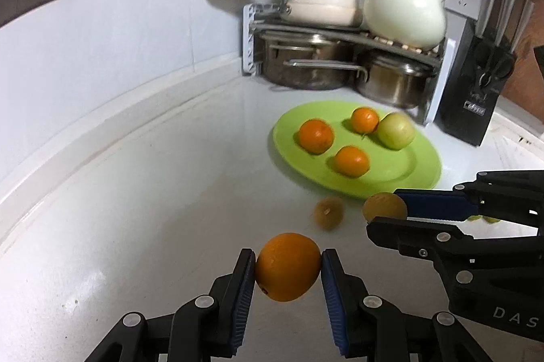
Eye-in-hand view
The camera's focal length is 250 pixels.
If objects in the photo were listed from top to bottom, which of the black knife block seen at x=472, y=89 or the orange seen at x=287, y=267 would come later? the orange
If this photo were rotated a quarter turn counterclockwise, would the orange seen at x=287, y=267 end up below or above the black knife block seen at x=472, y=89? below
In which direction, rightward or leftward from the camera, would a sideways sweep of the orange seen at x=287, y=267 bring it into contact with the black knife block seen at x=472, y=89? rightward
In a depth map where nearer surfaces are rendered brighter, which of the black knife block seen at x=472, y=89 or the orange seen at x=287, y=267 would appear brighter? the orange
In a vertically flipped version of this photo, is the green plate seen at x=412, y=167 on the right or left? right
